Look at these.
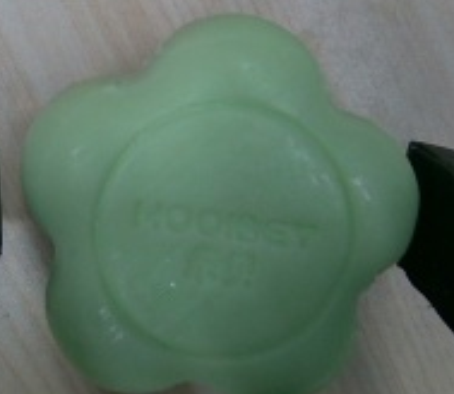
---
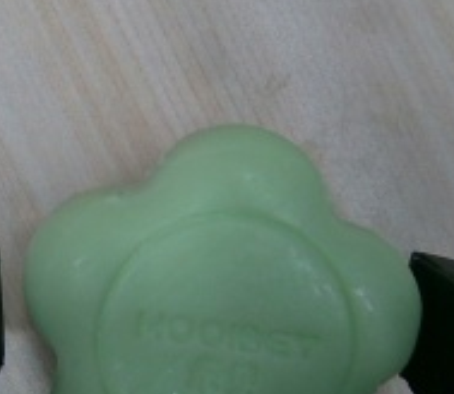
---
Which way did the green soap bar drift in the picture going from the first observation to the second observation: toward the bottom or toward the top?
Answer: toward the bottom
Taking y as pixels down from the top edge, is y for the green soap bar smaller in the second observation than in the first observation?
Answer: no
